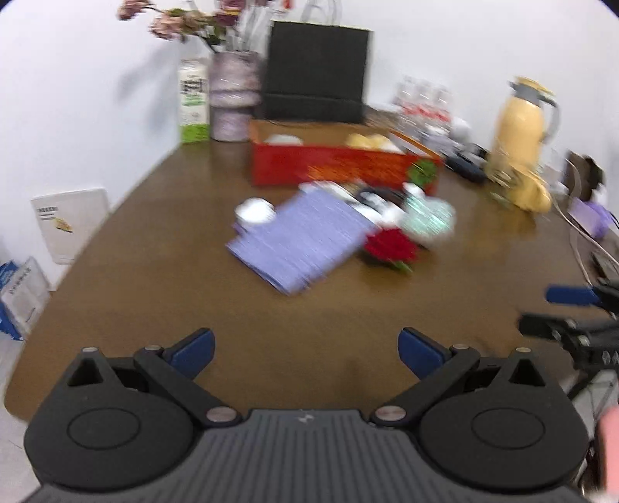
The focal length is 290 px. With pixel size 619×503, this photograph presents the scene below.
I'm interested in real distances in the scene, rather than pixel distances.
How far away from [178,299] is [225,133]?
1.876ft

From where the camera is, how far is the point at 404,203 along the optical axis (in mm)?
419

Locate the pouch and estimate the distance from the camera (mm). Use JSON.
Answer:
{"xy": [302, 240], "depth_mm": 302}

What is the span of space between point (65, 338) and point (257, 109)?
67.3cm

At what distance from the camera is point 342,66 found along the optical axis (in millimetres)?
591

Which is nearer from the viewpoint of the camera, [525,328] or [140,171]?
[525,328]

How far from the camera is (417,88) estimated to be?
0.706 metres

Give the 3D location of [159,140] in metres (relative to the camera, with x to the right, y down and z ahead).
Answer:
(-0.453, -0.366, 0.749)

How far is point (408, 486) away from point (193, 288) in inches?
9.83

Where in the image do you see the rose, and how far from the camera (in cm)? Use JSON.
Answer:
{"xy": [391, 246], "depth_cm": 28.2}

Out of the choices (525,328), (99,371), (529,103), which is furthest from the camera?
(529,103)

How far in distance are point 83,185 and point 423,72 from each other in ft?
3.933

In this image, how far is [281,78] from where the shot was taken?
1.979ft

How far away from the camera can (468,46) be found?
0.623 meters

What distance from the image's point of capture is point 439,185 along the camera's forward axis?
537 millimetres

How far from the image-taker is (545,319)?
0.508 feet

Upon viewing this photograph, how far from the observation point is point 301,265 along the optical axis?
27.8 cm

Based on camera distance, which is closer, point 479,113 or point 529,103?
point 529,103

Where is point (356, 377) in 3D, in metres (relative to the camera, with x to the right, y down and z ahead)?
(0.035, 0.085, 0.193)
